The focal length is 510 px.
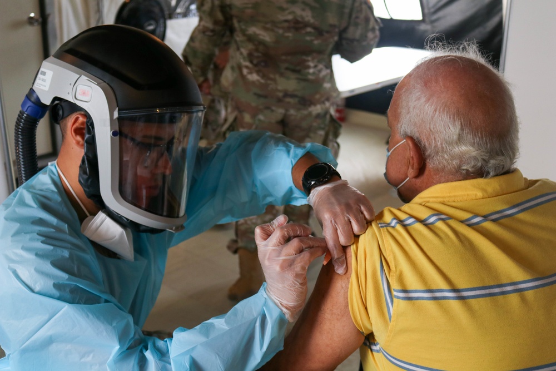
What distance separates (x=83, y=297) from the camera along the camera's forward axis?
1.10 metres

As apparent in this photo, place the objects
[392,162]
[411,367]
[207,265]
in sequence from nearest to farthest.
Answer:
[411,367] < [392,162] < [207,265]

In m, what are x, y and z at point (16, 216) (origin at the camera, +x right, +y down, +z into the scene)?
(-0.61, 0.07, 1.20)

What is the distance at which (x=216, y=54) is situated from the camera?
294 cm

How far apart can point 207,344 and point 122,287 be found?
45cm

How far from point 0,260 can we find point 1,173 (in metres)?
1.04

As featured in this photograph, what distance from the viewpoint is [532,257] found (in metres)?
0.99

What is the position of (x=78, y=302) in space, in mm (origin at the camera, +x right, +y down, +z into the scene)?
(-426, 249, 1087)

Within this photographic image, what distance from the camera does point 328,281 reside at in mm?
1112

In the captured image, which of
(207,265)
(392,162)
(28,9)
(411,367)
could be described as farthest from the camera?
(207,265)

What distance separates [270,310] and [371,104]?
14.4ft

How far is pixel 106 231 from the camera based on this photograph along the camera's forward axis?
1.32m

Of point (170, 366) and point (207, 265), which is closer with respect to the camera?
point (170, 366)

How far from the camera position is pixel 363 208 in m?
1.17

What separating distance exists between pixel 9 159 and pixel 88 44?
100 cm

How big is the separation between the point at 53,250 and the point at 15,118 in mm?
1710

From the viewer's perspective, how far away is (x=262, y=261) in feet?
3.77

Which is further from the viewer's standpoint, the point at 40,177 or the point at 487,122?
the point at 40,177

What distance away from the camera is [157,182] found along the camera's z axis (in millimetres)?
1366

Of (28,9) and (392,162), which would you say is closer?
(392,162)

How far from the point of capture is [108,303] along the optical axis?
3.63 feet

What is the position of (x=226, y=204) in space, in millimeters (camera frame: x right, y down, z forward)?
(-172, 64, 1686)

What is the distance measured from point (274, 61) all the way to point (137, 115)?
1494mm
